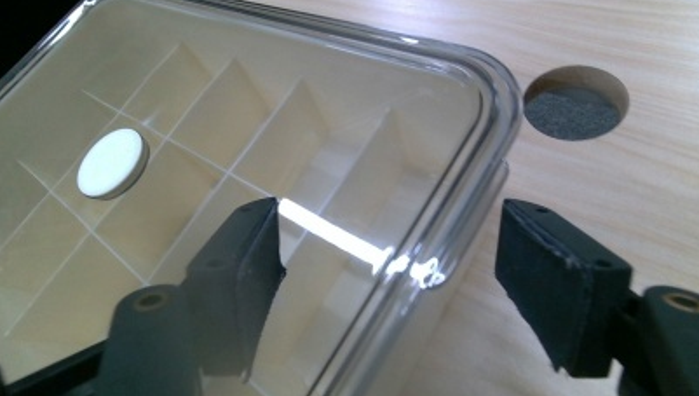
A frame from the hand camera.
What's the distance to the spot at 698,218 from the camera position?
A. 0.156 m B. 0.036 m C. 0.075 m
Answer: A
Tell me the distance between the camera and the spot at 18,368.
A. 0.175 m B. 0.375 m C. 0.256 m
Answer: A
Less than 0.3 m between the lens and the spot at 473,290?
A. Yes B. No
Answer: A
please estimate depth for the spot at 473,182
A. 0.038 m B. 0.194 m C. 0.113 m D. 0.065 m
Answer: C
Estimate how far the spot at 18,368 lies from the spot at 473,182 in the physical scene.
A. 0.052 m B. 0.216 m C. 0.106 m
Answer: B
How far from the camera would you say the spot at 70,213 is?
A. 0.238 m B. 0.726 m C. 0.416 m
Answer: A
